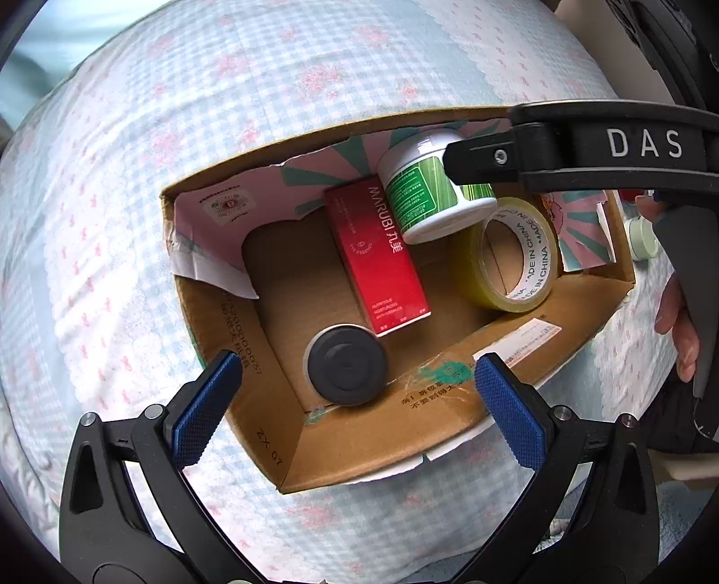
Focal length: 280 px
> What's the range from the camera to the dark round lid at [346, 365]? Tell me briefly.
Close to 166 mm.
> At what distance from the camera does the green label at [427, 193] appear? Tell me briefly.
It's roughly 147 mm from the lens.
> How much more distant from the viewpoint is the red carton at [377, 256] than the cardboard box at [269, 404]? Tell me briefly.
I'd say 35 mm.
